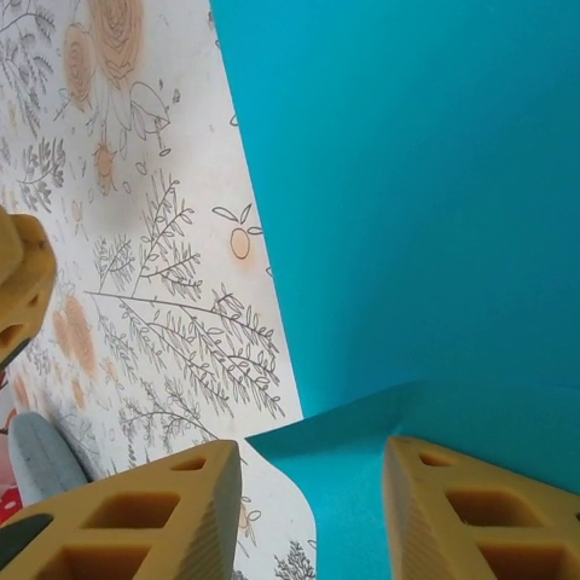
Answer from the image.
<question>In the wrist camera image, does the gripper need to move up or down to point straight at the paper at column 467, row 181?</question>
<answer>up</answer>
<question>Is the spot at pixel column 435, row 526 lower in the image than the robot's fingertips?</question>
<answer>yes</answer>
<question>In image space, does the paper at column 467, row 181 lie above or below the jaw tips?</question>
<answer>above</answer>
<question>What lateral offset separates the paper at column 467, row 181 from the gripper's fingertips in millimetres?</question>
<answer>right 23 mm</answer>
